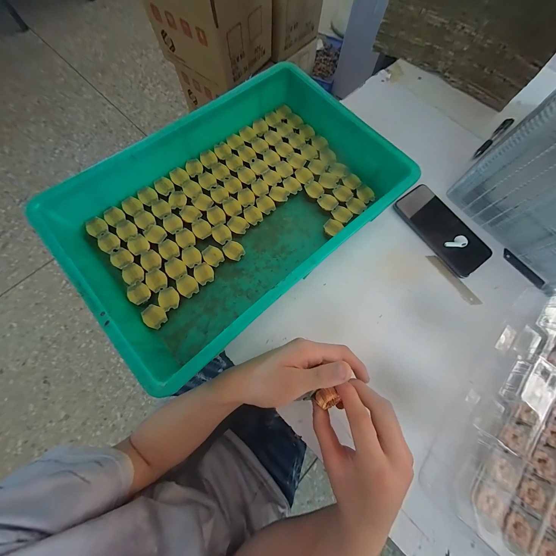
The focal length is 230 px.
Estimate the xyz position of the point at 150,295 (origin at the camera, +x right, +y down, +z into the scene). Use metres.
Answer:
(-0.168, 0.024, 0.308)

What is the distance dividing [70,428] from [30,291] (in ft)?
2.180

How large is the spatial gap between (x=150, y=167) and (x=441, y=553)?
59.8 centimetres

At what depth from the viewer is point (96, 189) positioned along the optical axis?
1.019ft

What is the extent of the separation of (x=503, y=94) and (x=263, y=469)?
824 millimetres

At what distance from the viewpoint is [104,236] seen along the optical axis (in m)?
0.326

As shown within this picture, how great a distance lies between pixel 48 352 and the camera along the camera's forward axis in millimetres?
1023

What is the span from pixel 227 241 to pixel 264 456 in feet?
1.242

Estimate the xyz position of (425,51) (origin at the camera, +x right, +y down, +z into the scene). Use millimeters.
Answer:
(297, -456, 470)

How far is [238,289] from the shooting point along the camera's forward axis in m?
0.337

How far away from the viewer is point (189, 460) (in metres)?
0.352

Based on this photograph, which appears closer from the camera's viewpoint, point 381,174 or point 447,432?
point 447,432

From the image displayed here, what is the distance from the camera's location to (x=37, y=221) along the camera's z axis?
27.4 centimetres

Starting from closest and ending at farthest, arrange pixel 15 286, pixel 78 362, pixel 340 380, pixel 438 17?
pixel 340 380 < pixel 438 17 < pixel 78 362 < pixel 15 286

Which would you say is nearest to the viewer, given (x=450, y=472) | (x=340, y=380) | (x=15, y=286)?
(x=340, y=380)

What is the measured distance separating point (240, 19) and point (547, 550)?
120.8 cm

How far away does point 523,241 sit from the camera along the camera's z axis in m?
0.364

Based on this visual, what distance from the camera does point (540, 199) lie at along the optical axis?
31.8 centimetres

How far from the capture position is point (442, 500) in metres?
0.271

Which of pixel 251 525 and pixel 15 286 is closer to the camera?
pixel 251 525

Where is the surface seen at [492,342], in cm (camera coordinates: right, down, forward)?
(30.7, 9.3, 33.5)

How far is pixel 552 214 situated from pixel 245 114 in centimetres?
47.2

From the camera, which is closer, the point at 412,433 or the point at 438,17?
the point at 412,433
